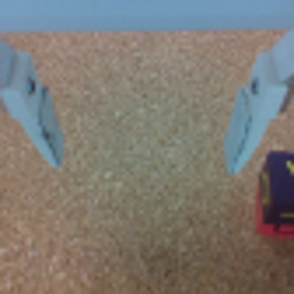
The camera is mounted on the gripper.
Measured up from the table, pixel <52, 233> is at 0.000 metres.
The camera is 0.274 metres above the table.
